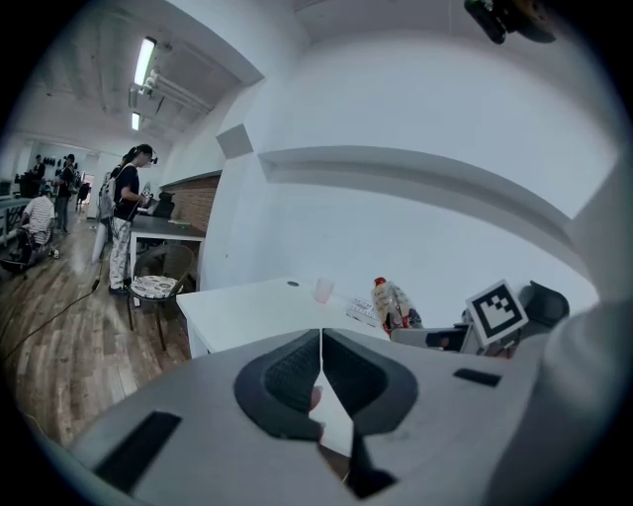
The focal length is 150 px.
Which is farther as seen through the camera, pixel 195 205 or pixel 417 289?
pixel 195 205

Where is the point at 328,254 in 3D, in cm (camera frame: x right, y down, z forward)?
(6.7, 1.0, 80.0)

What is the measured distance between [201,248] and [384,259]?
5.816 feet

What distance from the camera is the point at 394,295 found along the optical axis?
24.3 cm

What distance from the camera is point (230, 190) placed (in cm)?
94.1

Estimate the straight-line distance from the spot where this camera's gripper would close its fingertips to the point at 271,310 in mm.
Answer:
421

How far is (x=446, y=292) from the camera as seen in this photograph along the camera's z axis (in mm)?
533

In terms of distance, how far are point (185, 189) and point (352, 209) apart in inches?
118.22

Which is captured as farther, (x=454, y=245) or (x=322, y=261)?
(x=322, y=261)

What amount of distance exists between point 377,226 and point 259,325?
638 mm

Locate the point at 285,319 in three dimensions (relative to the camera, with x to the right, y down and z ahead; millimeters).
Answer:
(-99, 214, 445)

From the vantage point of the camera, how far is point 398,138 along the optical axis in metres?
0.490

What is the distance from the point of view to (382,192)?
67.0 cm

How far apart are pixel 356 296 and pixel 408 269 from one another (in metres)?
0.287

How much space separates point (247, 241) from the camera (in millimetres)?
1017

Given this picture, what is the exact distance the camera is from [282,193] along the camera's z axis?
956 mm

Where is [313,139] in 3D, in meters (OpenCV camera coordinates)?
(-0.018, -0.599, 0.678)

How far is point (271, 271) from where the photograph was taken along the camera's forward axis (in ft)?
3.227

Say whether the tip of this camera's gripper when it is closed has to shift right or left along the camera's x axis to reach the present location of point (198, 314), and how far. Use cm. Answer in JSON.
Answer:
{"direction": "left", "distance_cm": 32.5}

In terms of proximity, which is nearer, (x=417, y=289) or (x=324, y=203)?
(x=417, y=289)

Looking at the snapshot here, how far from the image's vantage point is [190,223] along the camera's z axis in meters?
1.751

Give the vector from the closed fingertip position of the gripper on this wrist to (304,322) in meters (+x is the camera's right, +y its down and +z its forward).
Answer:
(-0.048, 0.174, 0.346)

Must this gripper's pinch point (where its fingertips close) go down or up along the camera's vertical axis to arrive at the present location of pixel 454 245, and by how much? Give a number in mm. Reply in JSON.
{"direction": "up", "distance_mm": 85}

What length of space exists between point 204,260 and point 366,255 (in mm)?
1270

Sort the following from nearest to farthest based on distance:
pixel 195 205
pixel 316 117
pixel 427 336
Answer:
pixel 427 336, pixel 316 117, pixel 195 205

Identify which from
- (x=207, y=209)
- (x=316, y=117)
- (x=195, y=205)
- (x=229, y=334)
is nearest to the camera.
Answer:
(x=229, y=334)

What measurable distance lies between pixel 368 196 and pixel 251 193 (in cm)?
75.6
